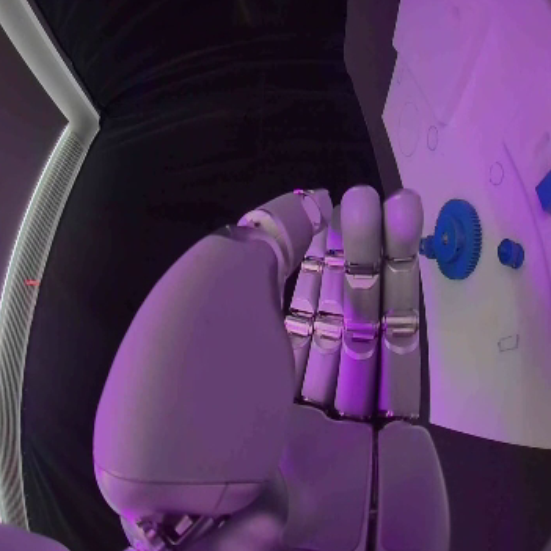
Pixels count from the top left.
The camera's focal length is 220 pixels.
Query: How far off is pixel (124, 228) from whoever took this picture in cm? Number only.
Result: 86.6
Query: How far off is pixel (360, 156) from whoever took this picture in cm? Number only.
Result: 72.0
Query: How far off is pixel (168, 82) from whoever took this picture in cm? Number only.
Result: 104.7
